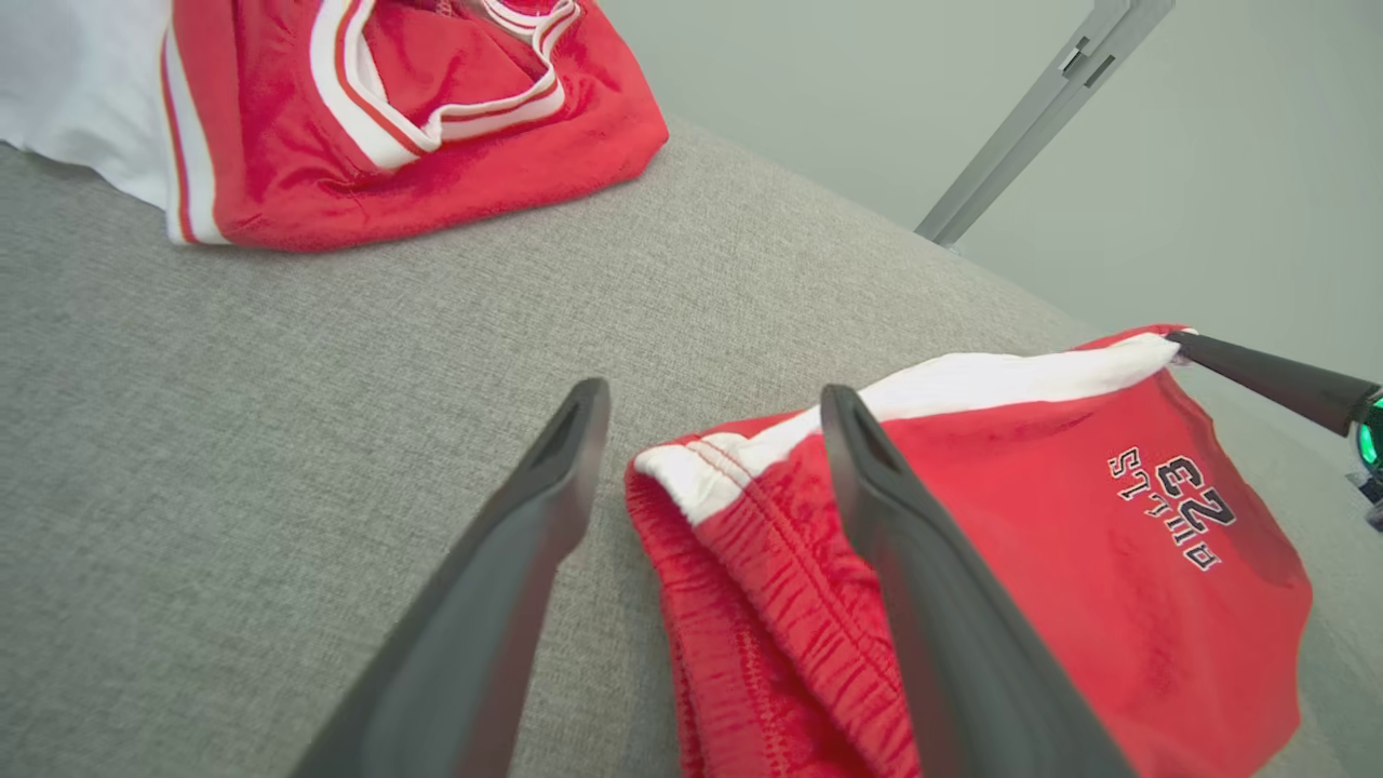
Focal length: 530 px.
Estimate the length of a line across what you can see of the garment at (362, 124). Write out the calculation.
Physical span ≈ 18.9 cm
Opposite edges: (168, 124), (665, 124)
Span in pixels = 665 - 168 = 497 px
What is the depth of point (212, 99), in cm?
14.1
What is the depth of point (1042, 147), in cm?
57.3
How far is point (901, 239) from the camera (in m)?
0.344
